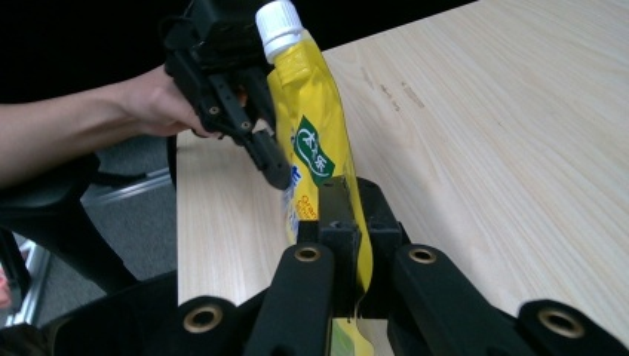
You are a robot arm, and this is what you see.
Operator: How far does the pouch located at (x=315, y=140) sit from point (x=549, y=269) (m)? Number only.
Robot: 0.23
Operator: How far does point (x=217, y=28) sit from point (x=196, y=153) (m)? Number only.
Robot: 0.20
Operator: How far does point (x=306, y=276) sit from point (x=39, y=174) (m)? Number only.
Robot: 0.40
